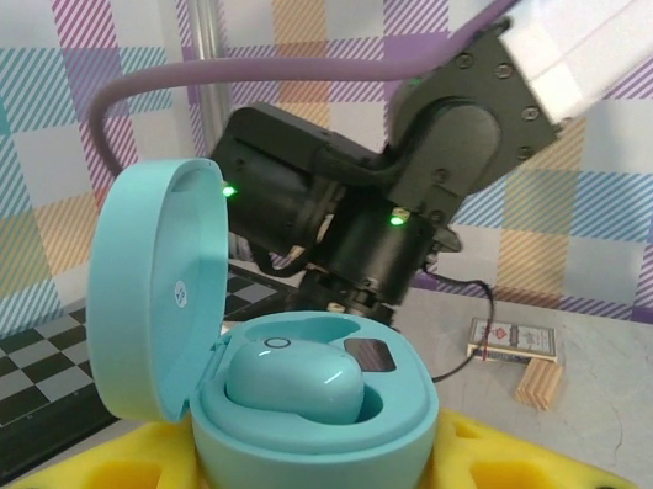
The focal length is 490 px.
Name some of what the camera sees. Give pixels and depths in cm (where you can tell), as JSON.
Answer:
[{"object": "open teal charging case", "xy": [319, 453], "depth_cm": 5.9}, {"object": "purple cable", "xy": [295, 68]}]

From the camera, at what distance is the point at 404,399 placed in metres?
0.069

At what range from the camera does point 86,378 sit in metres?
0.448

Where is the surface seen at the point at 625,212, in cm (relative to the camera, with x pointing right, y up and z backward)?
(37.9, 4.0, -62.2)

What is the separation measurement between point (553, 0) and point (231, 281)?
0.513 meters

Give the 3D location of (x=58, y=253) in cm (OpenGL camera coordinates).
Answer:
(-33.8, -1.1, -59.6)

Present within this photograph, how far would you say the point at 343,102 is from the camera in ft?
2.419

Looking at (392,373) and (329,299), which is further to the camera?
(329,299)

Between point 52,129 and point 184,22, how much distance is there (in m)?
0.299

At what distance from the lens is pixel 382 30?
678 mm

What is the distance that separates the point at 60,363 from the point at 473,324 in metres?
0.443

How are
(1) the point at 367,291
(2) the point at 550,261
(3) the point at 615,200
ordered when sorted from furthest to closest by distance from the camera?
(2) the point at 550,261 > (3) the point at 615,200 > (1) the point at 367,291

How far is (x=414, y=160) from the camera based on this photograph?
8.35 inches

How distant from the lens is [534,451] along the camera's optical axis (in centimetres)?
6.8

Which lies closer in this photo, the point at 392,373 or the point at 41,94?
the point at 392,373

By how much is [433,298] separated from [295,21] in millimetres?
454

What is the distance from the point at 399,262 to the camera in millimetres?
247

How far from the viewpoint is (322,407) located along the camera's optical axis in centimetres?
6.5
